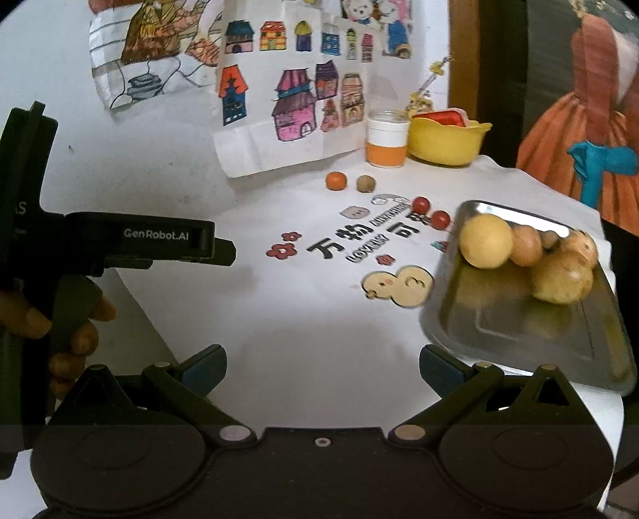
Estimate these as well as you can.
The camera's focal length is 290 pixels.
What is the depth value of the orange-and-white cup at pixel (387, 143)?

The depth is 0.505m.

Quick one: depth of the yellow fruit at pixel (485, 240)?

Somewhere near 0.253m.

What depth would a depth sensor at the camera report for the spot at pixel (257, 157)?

0.380m.

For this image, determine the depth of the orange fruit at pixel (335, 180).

Estimated at 0.435m.

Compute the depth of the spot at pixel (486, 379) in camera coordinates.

The depth is 0.076m.

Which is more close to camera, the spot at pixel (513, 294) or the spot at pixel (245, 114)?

The spot at pixel (513, 294), I think.

